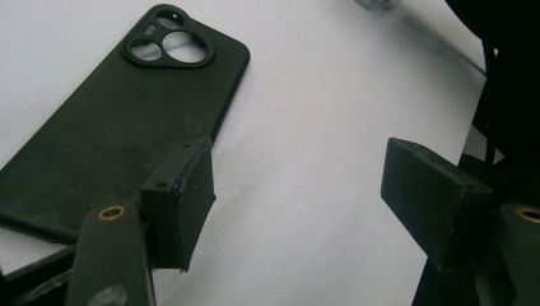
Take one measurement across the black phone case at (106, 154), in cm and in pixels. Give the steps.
Real span: about 16.2 cm
Edge pixels: (33, 234), (219, 33)
Span in the image = sqrt((219 - 33)^2 + (234 - 33)^2) = 274 px
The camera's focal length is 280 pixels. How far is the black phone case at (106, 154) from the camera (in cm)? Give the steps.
Distance = focal length * real span / span in the image = 280 * 16.2 / 274 = 16.6 cm
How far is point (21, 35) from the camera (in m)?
0.159
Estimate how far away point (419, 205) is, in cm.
8.4
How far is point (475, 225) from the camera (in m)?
0.070
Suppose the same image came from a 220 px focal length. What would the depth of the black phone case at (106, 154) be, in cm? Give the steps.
Distance = focal length * real span / span in the image = 220 * 16.2 / 274 = 13.0 cm
